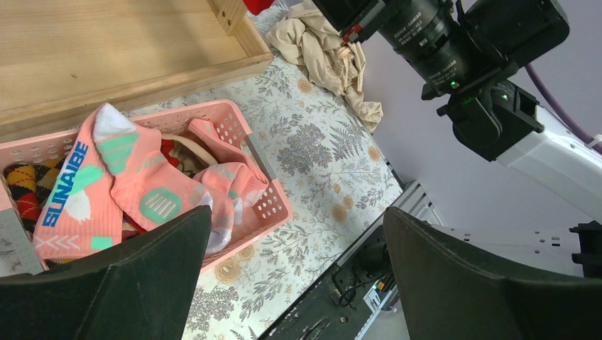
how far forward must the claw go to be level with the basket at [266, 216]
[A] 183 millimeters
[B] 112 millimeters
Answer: [A]
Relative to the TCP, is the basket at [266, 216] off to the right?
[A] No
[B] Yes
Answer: [A]
